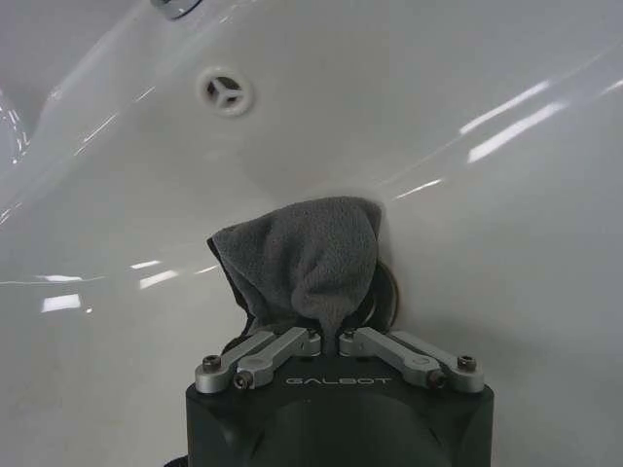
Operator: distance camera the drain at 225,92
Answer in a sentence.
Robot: Seen from the camera, the drain at 225,92 lies at a depth of 0.196 meters.
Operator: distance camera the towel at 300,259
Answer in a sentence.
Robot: Seen from the camera, the towel at 300,259 lies at a depth of 0.189 meters.
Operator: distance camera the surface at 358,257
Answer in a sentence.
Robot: Seen from the camera, the surface at 358,257 lies at a depth of 0.182 meters.
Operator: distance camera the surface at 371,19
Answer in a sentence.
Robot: Seen from the camera, the surface at 371,19 lies at a depth of 0.165 meters.
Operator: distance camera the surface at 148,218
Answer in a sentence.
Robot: Seen from the camera, the surface at 148,218 lies at a depth of 0.265 meters.
